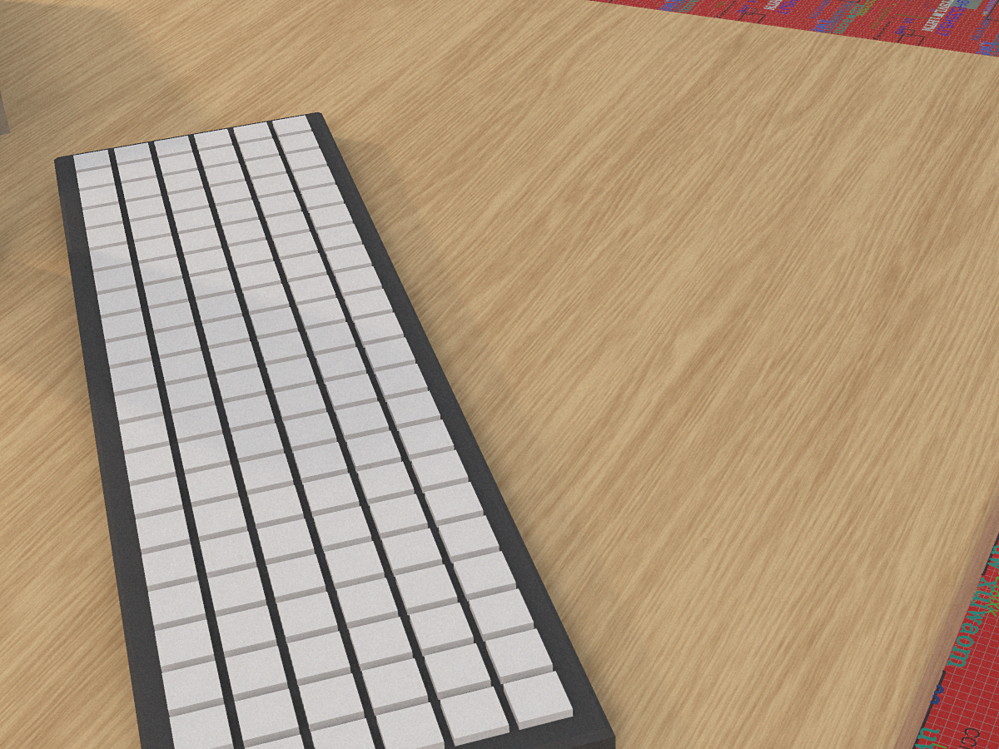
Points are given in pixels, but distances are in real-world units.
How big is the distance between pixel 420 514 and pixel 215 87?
1.324 feet

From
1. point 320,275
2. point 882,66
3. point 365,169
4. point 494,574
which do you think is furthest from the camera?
point 882,66

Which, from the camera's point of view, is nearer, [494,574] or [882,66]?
[494,574]

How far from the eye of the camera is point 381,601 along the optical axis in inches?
20.43

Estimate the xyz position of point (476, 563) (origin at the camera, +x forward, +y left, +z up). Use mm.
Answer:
(531, 7, -60)

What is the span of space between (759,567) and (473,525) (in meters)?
0.10

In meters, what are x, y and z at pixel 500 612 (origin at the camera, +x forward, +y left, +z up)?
(0.512, 0.000, -0.073)

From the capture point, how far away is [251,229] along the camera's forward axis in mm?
719

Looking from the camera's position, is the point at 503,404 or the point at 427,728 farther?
the point at 503,404

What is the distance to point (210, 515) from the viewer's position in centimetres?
55.9

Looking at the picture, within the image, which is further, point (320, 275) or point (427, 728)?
point (320, 275)

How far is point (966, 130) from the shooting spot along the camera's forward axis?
2.606 feet

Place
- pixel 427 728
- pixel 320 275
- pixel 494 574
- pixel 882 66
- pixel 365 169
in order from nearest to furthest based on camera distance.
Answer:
pixel 427 728
pixel 494 574
pixel 320 275
pixel 365 169
pixel 882 66

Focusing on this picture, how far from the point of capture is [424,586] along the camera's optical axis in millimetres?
524

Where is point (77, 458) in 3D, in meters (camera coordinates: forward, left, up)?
(0.618, 0.156, -0.031)

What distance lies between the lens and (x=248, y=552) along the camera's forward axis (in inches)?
21.34

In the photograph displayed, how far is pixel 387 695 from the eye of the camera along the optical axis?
0.49m

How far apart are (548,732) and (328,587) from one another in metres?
0.10

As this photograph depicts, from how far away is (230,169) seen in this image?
76.6 centimetres

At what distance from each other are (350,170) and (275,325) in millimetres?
163

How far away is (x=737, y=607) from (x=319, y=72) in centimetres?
46.1

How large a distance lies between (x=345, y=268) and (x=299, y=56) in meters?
0.26

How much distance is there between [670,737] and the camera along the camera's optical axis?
48.9cm
